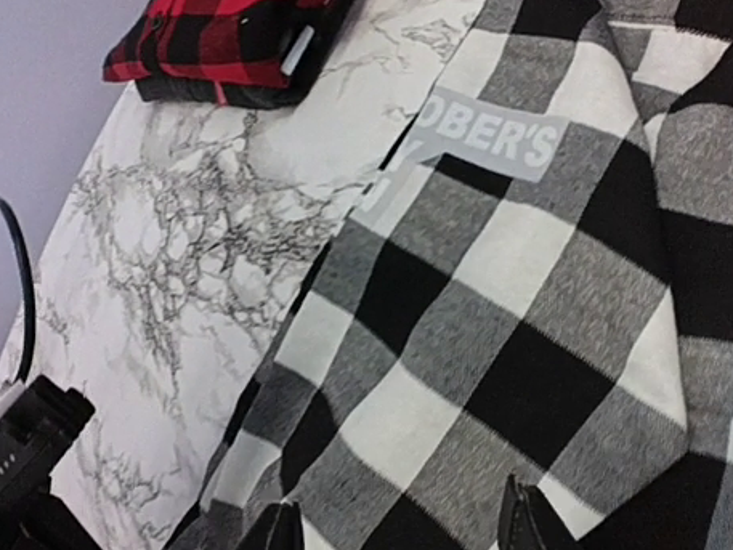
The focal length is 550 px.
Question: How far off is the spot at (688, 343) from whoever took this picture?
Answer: It's about 14.6 cm away.

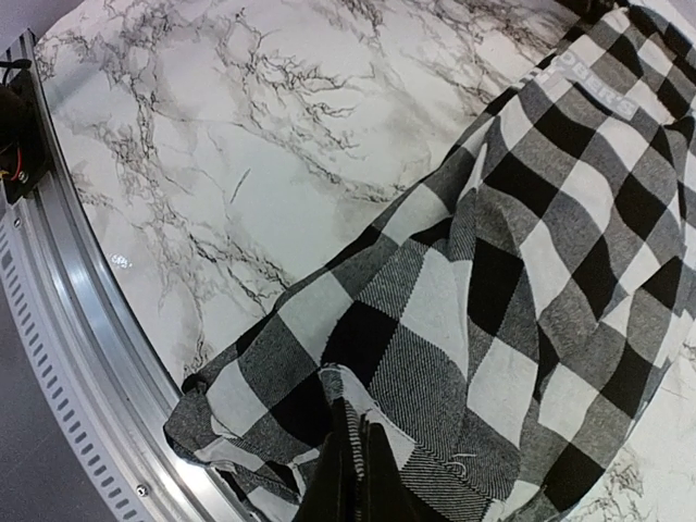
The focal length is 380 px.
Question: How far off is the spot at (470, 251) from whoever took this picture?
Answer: It's about 19.4 cm away.

